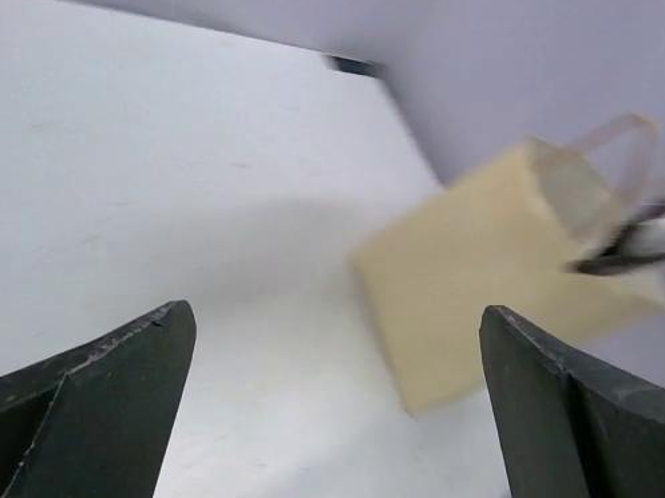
> my fingertips and the tall tan kraft paper bag at [493, 241]: how far apart? A rough figure will do. Write numbers in words.
Three hundred ninety-two millimetres.
